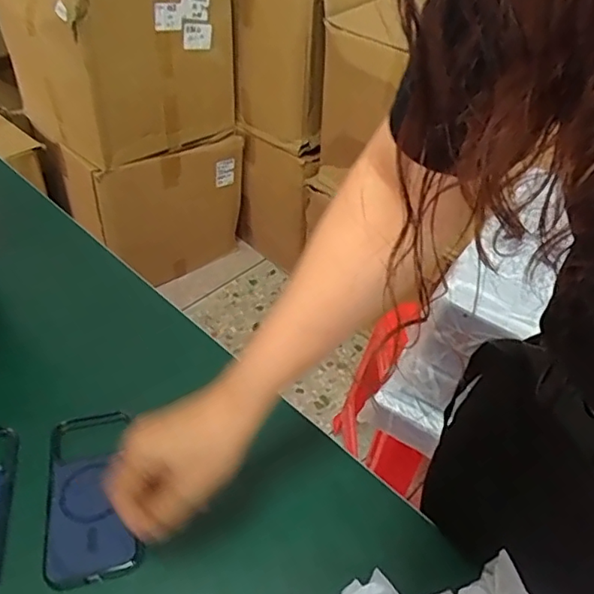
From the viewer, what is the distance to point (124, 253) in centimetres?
164.6

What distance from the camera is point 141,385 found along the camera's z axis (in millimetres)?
891

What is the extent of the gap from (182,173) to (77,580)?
131.6 cm

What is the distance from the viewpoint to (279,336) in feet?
1.323

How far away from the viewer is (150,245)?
5.550 feet

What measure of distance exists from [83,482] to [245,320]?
123.3cm

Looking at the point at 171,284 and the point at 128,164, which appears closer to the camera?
the point at 128,164

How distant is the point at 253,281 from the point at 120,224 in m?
0.454

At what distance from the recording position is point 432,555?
0.480m

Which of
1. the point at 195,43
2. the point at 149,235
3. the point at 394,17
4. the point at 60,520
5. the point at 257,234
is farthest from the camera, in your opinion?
the point at 257,234

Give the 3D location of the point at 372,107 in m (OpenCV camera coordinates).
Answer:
(0.174, -0.433, 1.295)

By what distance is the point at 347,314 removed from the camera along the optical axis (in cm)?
40.5

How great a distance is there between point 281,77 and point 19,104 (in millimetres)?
807

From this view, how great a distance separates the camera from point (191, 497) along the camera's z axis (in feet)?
1.318

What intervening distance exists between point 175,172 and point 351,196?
1.291m

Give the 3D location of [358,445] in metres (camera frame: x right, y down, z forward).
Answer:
(0.149, 0.358, 1.357)

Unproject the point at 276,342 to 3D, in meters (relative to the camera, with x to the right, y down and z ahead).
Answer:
(-0.014, 0.032, 0.403)

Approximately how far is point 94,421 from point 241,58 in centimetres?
127.2

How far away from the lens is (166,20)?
1394mm

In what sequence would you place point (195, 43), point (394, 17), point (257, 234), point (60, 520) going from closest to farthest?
point (60, 520)
point (394, 17)
point (195, 43)
point (257, 234)

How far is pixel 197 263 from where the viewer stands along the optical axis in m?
1.840
